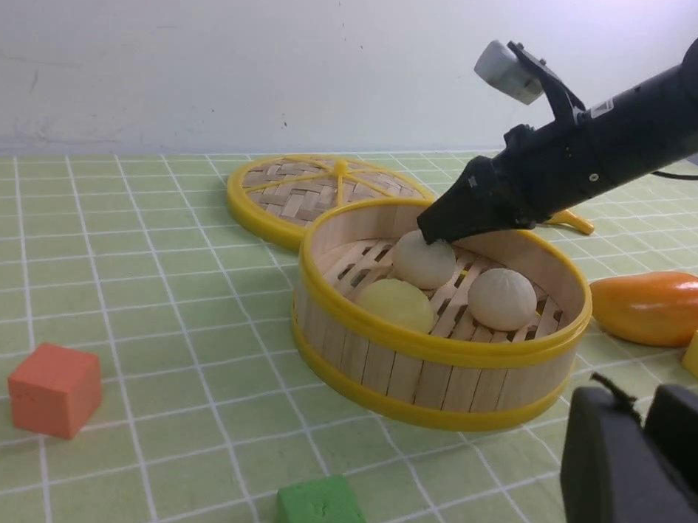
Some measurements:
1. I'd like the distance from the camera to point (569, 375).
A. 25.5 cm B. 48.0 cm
B. 48.0 cm
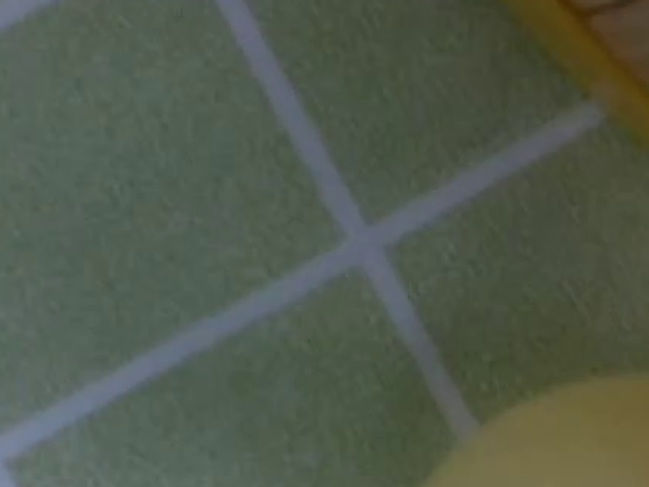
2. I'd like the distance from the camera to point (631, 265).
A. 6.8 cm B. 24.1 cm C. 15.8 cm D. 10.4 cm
C. 15.8 cm
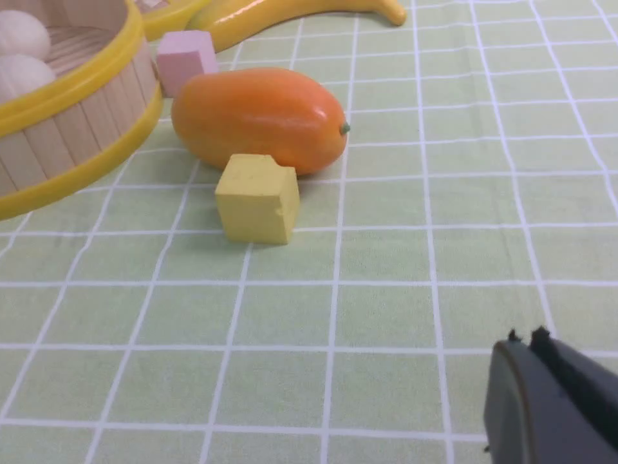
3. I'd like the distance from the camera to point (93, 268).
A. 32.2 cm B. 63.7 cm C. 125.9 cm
A. 32.2 cm
